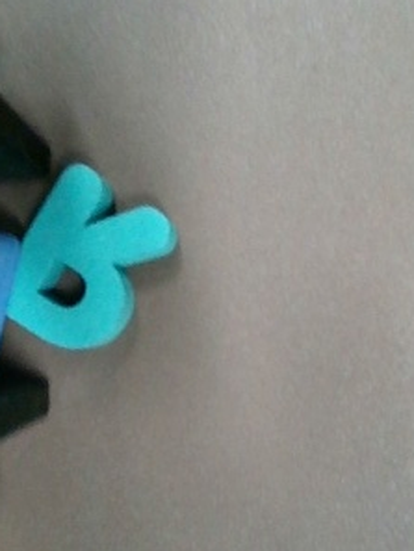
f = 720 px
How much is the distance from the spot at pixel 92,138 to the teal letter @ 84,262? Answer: 2.8 centimeters.
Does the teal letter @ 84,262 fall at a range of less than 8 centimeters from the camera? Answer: No.
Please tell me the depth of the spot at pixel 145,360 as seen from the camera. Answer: 15.0 centimeters.
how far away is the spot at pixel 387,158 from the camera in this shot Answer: 14.4 centimeters.
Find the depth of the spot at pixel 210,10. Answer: 15.1 centimeters.
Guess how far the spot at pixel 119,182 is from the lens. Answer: 15.3 centimeters.
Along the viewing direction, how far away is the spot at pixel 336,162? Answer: 14.5 centimeters.
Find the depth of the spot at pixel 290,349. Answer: 14.5 centimeters.
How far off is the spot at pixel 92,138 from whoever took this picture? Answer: 15.4 centimeters.
